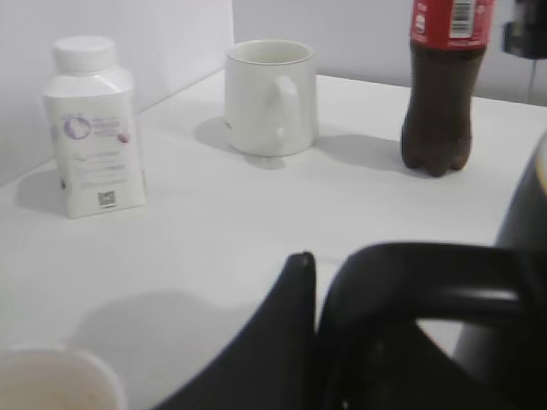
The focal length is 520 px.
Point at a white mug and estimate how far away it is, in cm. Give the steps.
Position in the image: (271, 97)
Edges: (224, 98), (316, 98)
Size in pixels = 316 - 224 = 92 px
True size ≈ 8.5 cm
Depth = focal length × true size / size in pixels = 520 × 8.5 / 92 = 48.0 cm
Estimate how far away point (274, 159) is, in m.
0.478
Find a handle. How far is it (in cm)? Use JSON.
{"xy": [432, 270], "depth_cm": 7.6}
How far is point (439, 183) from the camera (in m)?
0.443
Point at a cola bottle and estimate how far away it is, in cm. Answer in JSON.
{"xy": [443, 87], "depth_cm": 42.6}
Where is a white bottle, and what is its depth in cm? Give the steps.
Position in the image: (90, 128)
Edges: (79, 36), (108, 212)
Size in pixels = √((108 - 79)² + (212 - 36)²) = 178 px
True size ≈ 12.8 cm
Depth = focal length × true size / size in pixels = 520 × 12.8 / 178 = 37.4 cm
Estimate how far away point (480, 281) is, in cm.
7.5
